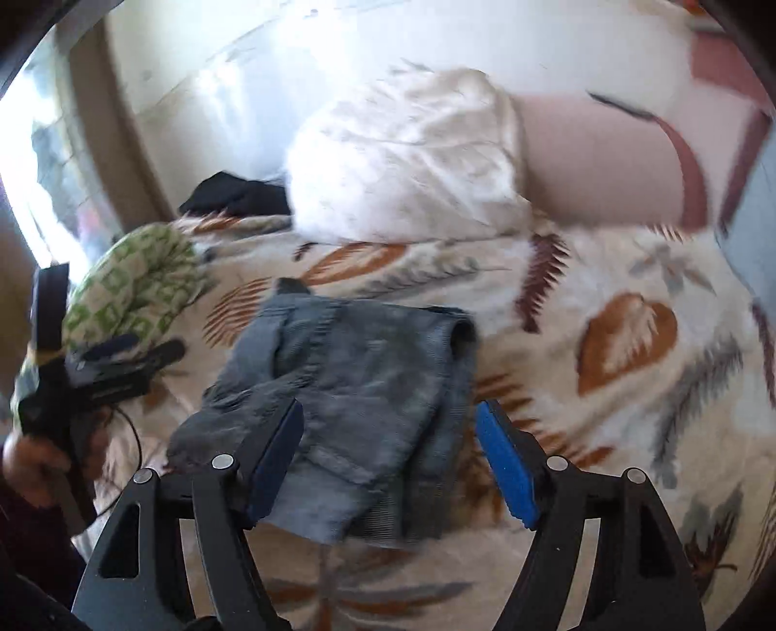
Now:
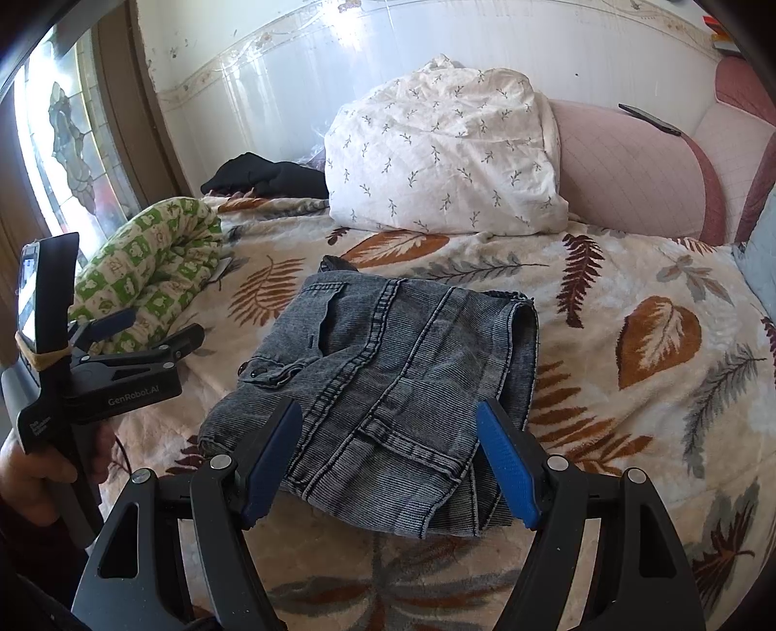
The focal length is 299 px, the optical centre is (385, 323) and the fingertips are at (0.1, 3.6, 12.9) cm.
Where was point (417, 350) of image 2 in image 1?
[353, 370]
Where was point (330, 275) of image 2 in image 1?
[282, 300]
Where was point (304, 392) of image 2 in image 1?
[251, 413]
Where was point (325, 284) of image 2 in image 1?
[277, 310]
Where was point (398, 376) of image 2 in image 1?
[333, 395]
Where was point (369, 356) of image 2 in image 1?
[308, 377]
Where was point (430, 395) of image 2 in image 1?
[361, 412]
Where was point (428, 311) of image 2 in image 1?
[366, 332]
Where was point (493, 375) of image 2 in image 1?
[425, 392]
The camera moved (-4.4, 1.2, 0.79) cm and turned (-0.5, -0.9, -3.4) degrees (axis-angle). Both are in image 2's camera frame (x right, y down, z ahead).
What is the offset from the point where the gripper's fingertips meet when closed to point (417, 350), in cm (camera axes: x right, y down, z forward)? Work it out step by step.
In image 1: (353, 370)
Lens distortion: small
With the camera's turn undone = (353, 370) rotated by (0.5, 0.9, 3.4) degrees = (355, 365)
Shift in x = 355 - 417 = -62 px
Pixels from centre = 355 - 385 = -30 px
Depth = (focal length · move right - pixels from centre · move ahead) / shift = (299 · (-4.4) - (-30) · 0.79) / (-62) = (-1315.6 - (-23.7)) / (-62) = -1291.9 / (-62) = 20.8 cm
Right of the camera = (x - centre x) · depth / focal length = (417 - 385) · 20.8 / 299 = 2.2 cm
Down from the camera = (y - centre y) · depth / focal length = (350 - 323) · 20.8 / 299 = 1.9 cm
From the fingertips = (right, down, depth) - fingertips = (2.2, 1.9, 20.8) - (0.1, 3.6, 12.9) = (2.1, -1.7, 7.9) cm
Between the fingers? no
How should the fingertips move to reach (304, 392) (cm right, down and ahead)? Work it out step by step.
In image 1: (251, 413)
Lens distortion: too large to triangulate
Estimated depth ≈ 17.7 cm
Right of the camera ≈ -5.0 cm
Down from the camera ≈ 4.3 cm
From the fingertips = (right, down, depth) - fingertips = (-5.0, 4.3, 17.7) - (0.1, 3.6, 12.9) = (-5.1, 0.7, 4.8) cm
Between the fingers? no
